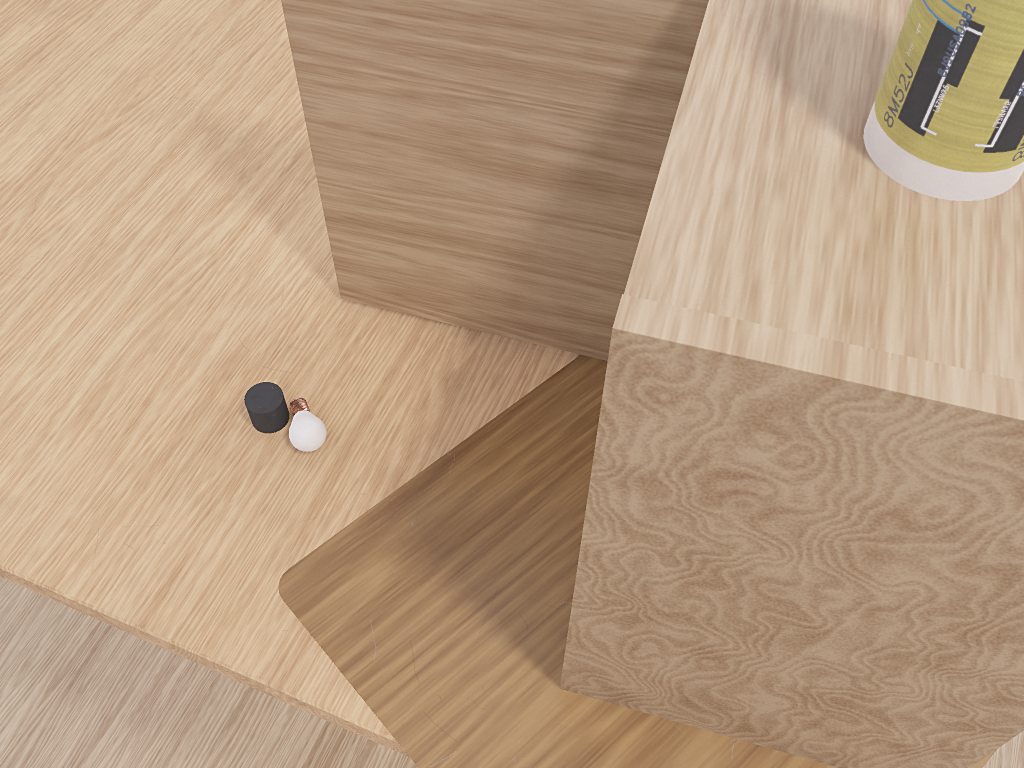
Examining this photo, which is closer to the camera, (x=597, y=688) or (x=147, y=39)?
(x=597, y=688)

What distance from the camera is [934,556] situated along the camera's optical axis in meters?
0.408

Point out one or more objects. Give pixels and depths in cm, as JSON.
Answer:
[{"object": "bulb", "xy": [305, 427], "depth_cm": 75.0}]

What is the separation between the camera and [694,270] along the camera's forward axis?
1.204 ft

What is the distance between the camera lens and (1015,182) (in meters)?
0.395

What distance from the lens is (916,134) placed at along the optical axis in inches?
14.85

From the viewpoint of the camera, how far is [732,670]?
0.557 meters

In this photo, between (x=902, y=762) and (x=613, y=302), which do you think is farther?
(x=613, y=302)

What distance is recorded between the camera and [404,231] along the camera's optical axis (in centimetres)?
76.4

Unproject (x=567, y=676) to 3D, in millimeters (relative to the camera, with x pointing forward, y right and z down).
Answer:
(638, 36, 190)

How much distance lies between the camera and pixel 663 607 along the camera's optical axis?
51.8 cm

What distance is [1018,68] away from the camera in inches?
13.39

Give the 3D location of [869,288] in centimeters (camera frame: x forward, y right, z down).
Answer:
(36.3, 13.2, -3.5)

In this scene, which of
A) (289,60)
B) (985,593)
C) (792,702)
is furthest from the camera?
(289,60)

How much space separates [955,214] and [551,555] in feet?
1.347

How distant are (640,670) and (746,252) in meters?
0.316

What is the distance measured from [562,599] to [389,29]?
402mm

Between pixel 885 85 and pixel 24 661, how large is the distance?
65.66 inches
